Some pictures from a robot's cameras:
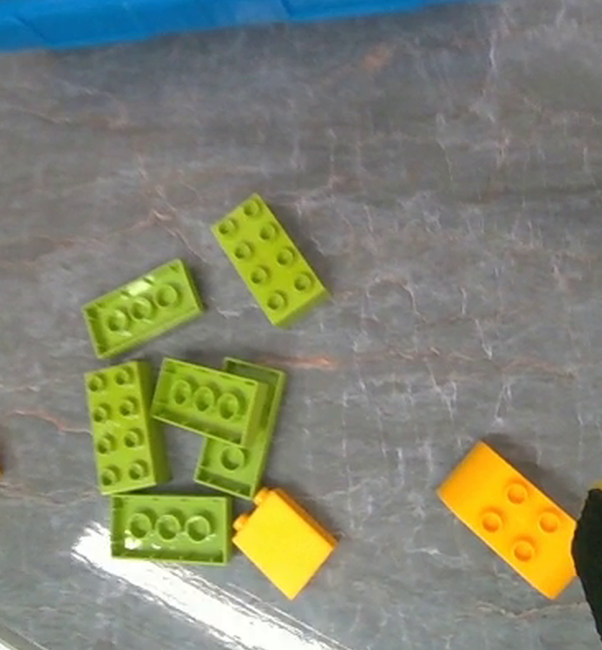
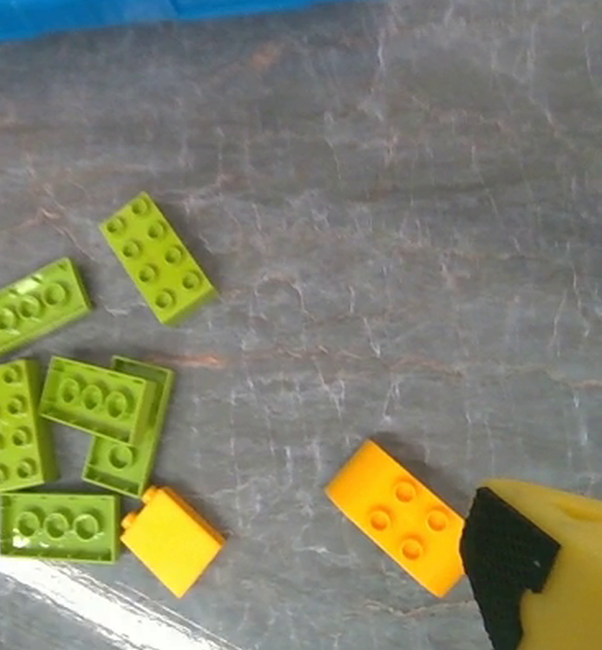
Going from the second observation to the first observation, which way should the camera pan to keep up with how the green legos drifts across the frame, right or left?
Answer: right
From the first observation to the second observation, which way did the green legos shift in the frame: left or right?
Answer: left
